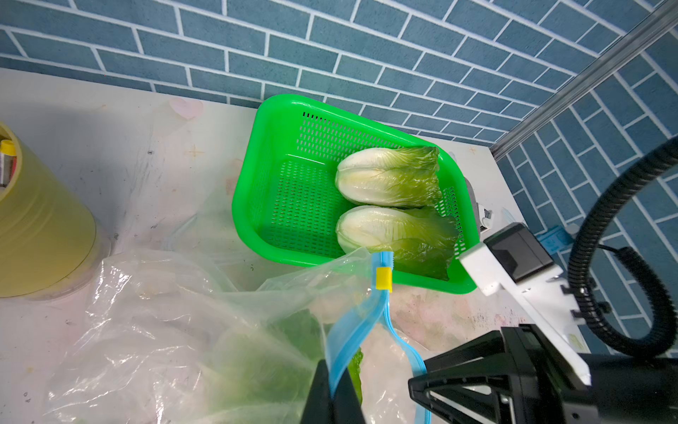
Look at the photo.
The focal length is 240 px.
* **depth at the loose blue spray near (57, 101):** not found
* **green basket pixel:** (279, 121)
